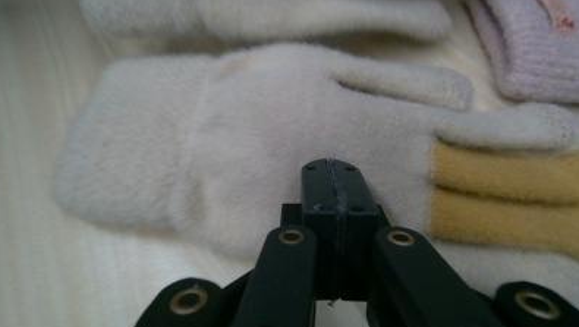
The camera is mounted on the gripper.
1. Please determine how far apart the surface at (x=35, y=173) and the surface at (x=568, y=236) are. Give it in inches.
That's roughly 8.2 in.
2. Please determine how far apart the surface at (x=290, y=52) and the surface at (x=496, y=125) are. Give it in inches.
That's roughly 3.2 in.
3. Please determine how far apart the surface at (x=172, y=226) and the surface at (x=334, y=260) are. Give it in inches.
That's roughly 2.8 in.
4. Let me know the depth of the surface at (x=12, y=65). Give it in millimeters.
Roughly 179 mm.
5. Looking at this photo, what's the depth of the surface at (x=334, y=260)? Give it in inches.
The depth is 2.9 in.
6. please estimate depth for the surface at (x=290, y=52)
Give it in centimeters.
About 12.7 cm.
